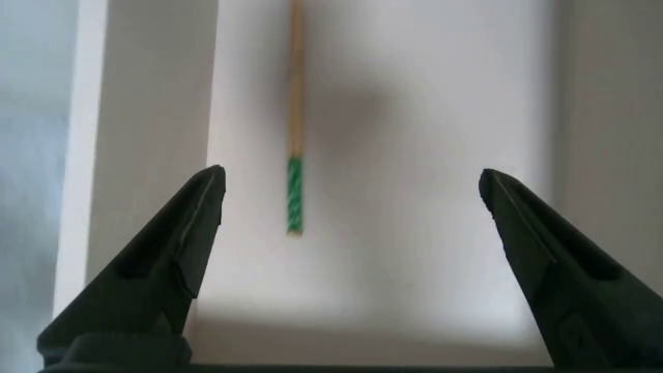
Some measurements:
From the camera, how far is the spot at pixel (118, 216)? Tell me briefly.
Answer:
21.2cm, roughly.
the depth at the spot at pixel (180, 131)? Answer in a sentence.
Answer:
The spot at pixel (180, 131) sits about 27.3cm away.
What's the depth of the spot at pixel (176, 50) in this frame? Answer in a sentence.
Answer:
I'd estimate 25.8cm.
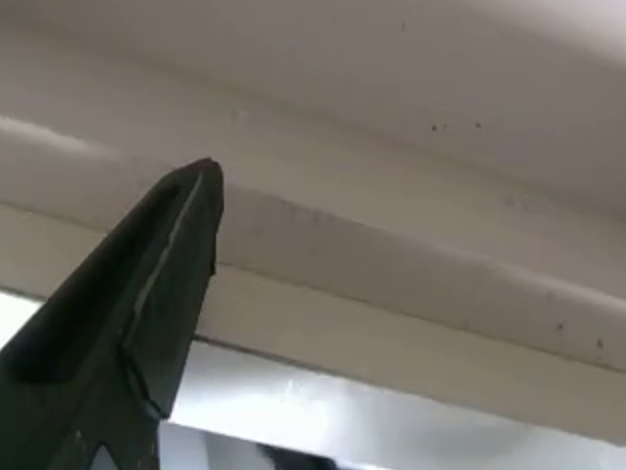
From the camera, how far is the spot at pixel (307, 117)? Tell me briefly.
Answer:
26.7cm, roughly.
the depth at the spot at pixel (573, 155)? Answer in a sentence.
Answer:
The spot at pixel (573, 155) sits about 26.4cm away.
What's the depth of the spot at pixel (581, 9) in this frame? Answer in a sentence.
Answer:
I'd estimate 24.6cm.
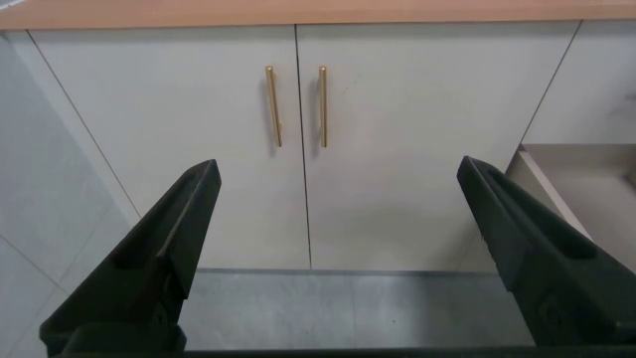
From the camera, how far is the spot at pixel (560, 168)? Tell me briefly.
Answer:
77.3cm, roughly.
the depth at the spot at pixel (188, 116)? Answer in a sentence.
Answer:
The spot at pixel (188, 116) sits about 58.9cm away.
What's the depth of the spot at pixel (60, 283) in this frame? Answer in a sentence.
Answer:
I'd estimate 60.9cm.
